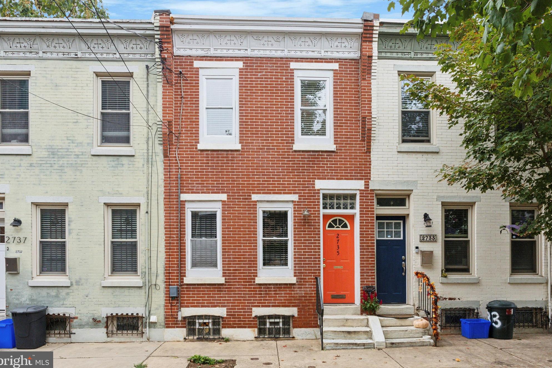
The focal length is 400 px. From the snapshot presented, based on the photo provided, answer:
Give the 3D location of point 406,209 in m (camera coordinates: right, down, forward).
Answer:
(3.27, 0.64, 9.98)

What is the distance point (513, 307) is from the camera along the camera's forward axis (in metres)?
9.25

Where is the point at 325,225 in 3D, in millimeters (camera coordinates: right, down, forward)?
(1233, 1026, 9912)

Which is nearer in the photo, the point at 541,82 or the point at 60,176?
the point at 541,82

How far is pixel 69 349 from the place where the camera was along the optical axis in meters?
8.68

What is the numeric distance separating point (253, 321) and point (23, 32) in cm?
874

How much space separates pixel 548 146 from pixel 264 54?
711cm

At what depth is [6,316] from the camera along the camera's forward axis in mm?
9446

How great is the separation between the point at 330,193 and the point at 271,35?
413 cm

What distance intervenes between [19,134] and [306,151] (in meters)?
7.02

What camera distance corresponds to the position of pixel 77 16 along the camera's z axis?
16.1 m

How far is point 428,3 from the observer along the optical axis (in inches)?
213

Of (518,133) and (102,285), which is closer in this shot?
(518,133)

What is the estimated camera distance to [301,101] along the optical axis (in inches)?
389

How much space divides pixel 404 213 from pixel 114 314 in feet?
24.3

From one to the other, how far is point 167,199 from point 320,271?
4061 mm

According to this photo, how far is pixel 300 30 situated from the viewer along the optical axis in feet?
31.4

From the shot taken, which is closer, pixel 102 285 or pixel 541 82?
pixel 541 82

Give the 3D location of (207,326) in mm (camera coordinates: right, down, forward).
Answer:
(-1632, 3362, 9439)

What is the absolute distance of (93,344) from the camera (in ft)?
30.0

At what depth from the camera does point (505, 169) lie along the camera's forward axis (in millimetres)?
7655
